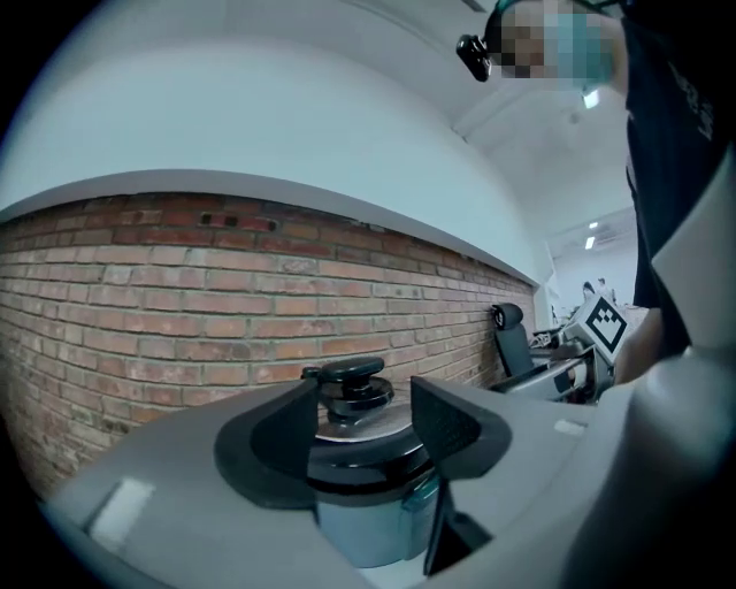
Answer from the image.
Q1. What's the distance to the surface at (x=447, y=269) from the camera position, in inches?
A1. roughly 32.8 inches

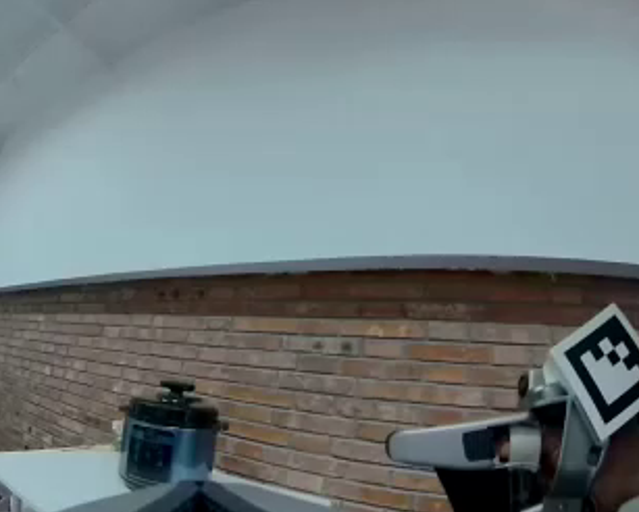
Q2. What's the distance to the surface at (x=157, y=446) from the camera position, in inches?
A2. roughly 21.0 inches

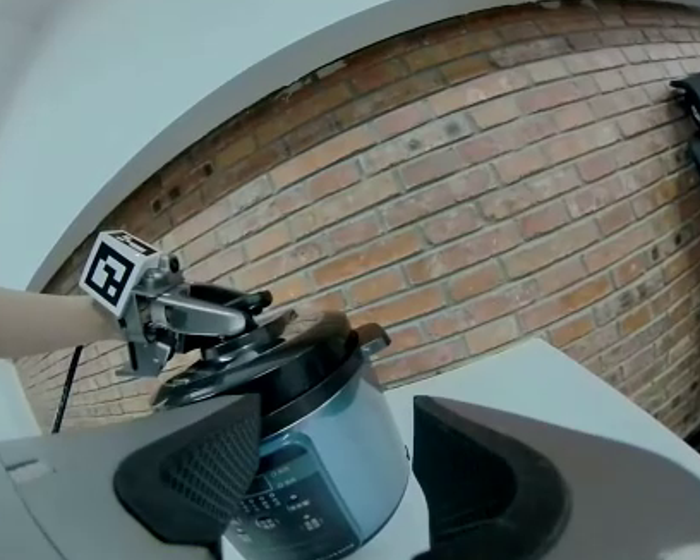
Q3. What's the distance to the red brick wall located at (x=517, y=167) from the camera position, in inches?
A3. roughly 17.6 inches

